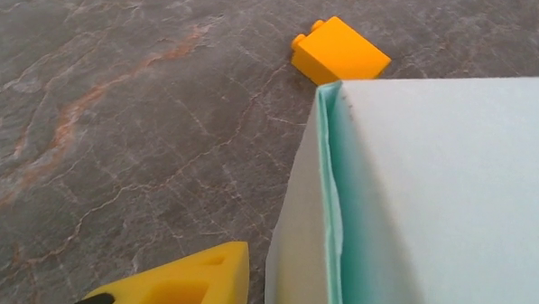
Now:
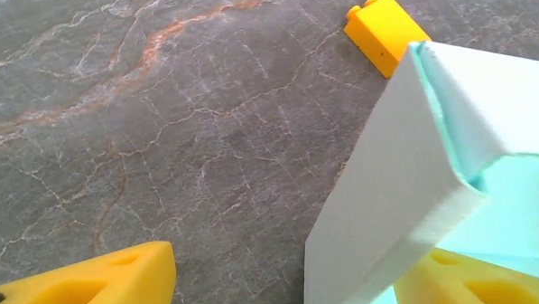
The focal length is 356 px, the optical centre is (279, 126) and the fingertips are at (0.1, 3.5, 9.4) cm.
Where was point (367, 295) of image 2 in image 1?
out of view
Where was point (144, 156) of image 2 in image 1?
[60, 257]
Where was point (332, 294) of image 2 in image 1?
out of view
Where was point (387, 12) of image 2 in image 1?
[335, 35]
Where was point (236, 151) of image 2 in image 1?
[175, 230]
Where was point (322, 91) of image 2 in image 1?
[273, 138]
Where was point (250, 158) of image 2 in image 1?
[192, 236]
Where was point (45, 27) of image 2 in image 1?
out of view
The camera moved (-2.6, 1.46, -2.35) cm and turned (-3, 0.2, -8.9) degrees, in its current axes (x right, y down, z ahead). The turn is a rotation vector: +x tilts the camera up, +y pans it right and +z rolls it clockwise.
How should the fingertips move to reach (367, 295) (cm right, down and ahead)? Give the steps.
Match in image 1: out of view, so can't triangulate
Depth by eye ≈ 9.1 cm
Right of the camera = (x - centre x) · depth / focal length = (367 - 279) · 9.1 / 356 = 2.2 cm
Down from the camera = (y - centre y) · depth / focal length = (295 - 126) · 9.1 / 356 = 4.3 cm
Offset = (right, down, depth) - fingertips = (2.2, 4.3, 9.1) - (0.1, 3.5, 9.4) = (2.1, 0.8, -0.3) cm
Between the fingers? maybe
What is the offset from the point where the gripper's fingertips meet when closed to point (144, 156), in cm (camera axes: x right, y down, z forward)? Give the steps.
Match in image 1: (60, 257)
Lens distortion: small
Without the rotation = (60, 257) rotated by (3, -0.2, 8.9) degrees = (46, 202)
Parallax in x = 46 - 144 = -98 px
Pixels from centre = 46 - 279 = -233 px
Depth = (focal length · move right - pixels from centre · move ahead) / parallax = (356 · (-2.6) - (-233) · (-2.35)) / (-98) = (-925.6 - 547.55) / (-98) = -1473.15 / (-98) = 15.0 cm
Right of the camera = (x - centre x) · depth / focal length = (144 - 279) · 15.0 / 356 = -5.7 cm
Down from the camera = (y - centre y) · depth / focal length = (156 - 126) · 15.0 / 356 = 1.3 cm
Offset = (right, down, depth) - fingertips = (-5.7, 1.3, 15.0) - (0.1, 3.5, 9.4) = (-5.8, -2.2, 5.6) cm
Between the fingers? no
